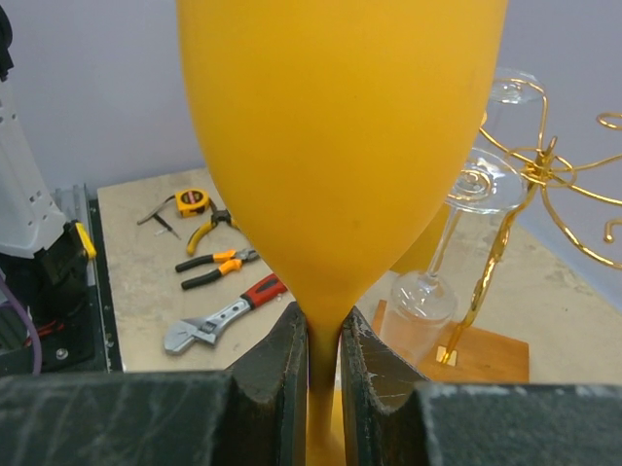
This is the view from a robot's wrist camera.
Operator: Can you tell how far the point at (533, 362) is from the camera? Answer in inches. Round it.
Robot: That's 22 in.
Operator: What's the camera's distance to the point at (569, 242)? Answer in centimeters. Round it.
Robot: 70 cm or so.
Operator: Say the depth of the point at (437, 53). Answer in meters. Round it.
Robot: Somewhere near 0.08 m.
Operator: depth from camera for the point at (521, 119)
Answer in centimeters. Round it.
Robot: Roughly 74 cm.
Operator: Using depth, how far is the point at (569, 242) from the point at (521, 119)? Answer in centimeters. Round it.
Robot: Just about 24 cm.
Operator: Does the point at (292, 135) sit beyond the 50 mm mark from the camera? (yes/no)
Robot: yes
